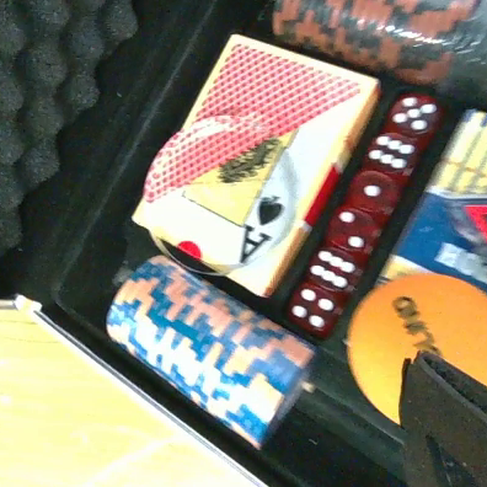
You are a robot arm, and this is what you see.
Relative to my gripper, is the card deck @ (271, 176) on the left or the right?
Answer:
right
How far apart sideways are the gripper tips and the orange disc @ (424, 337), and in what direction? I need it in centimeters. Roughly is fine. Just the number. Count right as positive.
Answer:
7
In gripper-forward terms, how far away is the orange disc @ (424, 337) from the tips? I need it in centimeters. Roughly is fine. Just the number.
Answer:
4
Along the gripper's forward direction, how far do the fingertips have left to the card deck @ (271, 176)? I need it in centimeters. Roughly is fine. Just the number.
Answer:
9
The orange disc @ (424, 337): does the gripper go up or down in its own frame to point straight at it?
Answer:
down
